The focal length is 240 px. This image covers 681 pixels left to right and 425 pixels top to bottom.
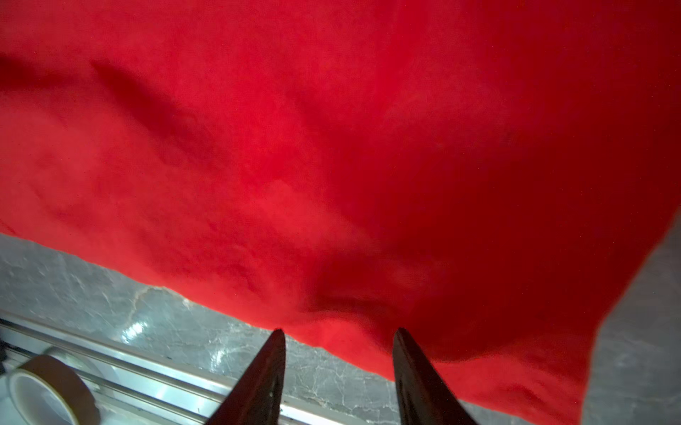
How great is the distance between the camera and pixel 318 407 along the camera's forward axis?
16.1 centimetres

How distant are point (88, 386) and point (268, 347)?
0.918 feet

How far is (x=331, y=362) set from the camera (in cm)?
14.8

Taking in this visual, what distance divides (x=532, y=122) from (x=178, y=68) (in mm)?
145

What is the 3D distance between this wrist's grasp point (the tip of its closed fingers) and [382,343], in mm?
47

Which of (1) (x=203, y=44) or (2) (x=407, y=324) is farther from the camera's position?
(2) (x=407, y=324)

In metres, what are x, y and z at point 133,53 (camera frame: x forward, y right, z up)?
(0.105, -0.089, 0.063)

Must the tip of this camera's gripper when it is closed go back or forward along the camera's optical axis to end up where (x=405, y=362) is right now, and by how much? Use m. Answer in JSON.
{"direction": "back", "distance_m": 0.017}

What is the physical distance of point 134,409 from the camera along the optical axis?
21.5cm

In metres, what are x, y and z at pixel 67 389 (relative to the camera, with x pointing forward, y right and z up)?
(0.205, -0.231, -0.147)

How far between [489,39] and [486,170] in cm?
4.4

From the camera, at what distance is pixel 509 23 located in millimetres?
82

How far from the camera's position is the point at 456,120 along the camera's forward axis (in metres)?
0.093

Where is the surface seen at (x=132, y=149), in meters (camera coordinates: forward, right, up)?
(0.114, -0.097, 0.026)

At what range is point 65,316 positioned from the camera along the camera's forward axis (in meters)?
0.207

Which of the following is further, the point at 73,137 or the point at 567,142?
the point at 73,137

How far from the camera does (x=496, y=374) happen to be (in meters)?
0.118

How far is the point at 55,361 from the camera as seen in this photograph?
0.211 meters

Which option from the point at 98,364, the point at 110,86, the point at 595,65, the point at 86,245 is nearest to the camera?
the point at 595,65

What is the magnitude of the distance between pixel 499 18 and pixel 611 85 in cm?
4.4

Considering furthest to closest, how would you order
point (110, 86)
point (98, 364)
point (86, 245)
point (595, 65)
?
point (98, 364)
point (86, 245)
point (110, 86)
point (595, 65)

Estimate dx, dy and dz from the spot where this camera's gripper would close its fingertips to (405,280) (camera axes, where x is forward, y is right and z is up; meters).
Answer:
(0.022, 0.035, 0.017)

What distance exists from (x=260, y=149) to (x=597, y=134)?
13.0 centimetres

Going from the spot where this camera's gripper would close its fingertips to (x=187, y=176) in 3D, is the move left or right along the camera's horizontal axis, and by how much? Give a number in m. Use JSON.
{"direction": "left", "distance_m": 0.068}

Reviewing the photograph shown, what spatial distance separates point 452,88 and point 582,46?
43mm

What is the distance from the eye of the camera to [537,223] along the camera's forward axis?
0.101 metres
